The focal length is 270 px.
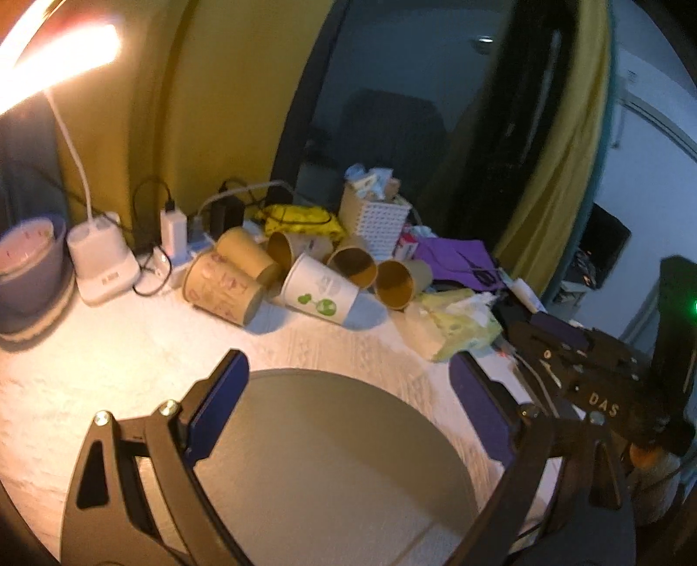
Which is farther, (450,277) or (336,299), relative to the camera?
(450,277)

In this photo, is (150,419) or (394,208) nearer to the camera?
(150,419)

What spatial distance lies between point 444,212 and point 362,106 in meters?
0.685

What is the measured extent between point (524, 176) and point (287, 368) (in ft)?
3.400

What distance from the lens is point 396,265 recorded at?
379 mm

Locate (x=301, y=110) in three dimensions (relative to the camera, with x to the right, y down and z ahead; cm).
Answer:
(-7.7, -29.0, 38.3)

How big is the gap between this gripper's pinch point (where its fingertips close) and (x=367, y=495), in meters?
0.157

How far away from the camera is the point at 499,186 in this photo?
2.856 feet

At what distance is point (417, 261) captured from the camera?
414 mm

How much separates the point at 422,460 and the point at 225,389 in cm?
21.9

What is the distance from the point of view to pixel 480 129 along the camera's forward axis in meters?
0.854

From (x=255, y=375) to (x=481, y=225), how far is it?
103.2 centimetres

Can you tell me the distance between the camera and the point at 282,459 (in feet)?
0.612

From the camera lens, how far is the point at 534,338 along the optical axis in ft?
0.492

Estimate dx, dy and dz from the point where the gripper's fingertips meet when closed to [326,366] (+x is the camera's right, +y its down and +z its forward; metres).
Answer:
(-0.022, 0.060, 0.157)

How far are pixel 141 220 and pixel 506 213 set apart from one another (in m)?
1.120

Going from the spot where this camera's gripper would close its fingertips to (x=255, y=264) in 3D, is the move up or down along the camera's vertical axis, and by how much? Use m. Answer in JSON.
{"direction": "up", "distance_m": 0.055}

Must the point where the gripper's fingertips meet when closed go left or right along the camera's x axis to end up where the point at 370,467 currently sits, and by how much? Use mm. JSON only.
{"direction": "right", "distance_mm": 22}

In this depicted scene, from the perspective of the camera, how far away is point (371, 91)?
48.7 cm

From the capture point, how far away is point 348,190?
0.456 meters

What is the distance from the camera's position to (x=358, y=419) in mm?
239

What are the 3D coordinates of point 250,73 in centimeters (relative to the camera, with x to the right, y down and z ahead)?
(-12.5, -26.9, 25.1)

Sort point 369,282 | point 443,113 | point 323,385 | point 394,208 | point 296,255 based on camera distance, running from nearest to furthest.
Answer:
point 323,385 → point 296,255 → point 369,282 → point 394,208 → point 443,113

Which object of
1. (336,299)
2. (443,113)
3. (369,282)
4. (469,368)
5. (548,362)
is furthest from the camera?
(443,113)

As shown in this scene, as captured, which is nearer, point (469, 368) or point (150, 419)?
point (150, 419)

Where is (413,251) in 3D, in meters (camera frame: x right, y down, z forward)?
(0.127, -0.058, 0.501)

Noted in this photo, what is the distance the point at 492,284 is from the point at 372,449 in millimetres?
410
